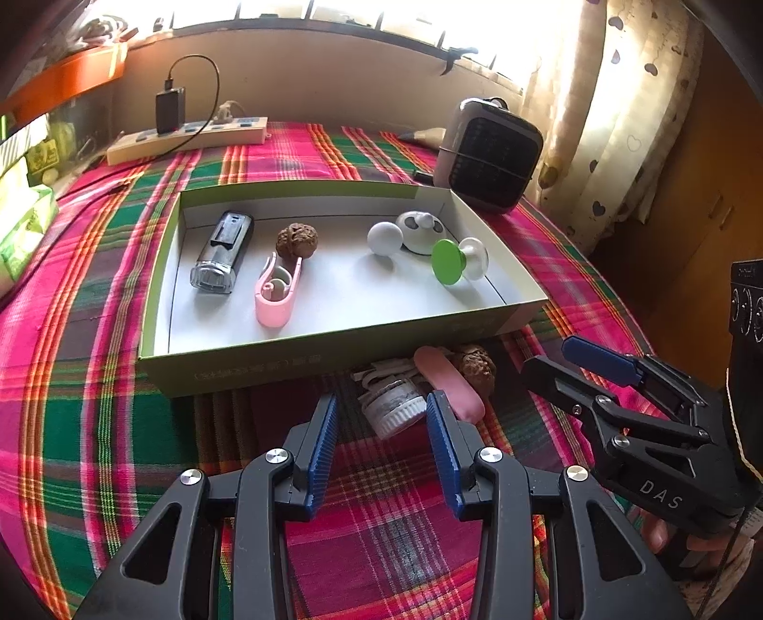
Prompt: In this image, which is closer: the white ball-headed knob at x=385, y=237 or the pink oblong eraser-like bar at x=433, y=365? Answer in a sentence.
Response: Of the white ball-headed knob at x=385, y=237 and the pink oblong eraser-like bar at x=433, y=365, the camera is closer to the pink oblong eraser-like bar.

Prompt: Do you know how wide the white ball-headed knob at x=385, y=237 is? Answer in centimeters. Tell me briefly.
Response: The white ball-headed knob at x=385, y=237 has a width of 2.6cm.

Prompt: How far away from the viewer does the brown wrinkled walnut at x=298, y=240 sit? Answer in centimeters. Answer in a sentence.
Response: The range from the camera to the brown wrinkled walnut at x=298, y=240 is 17.2cm.

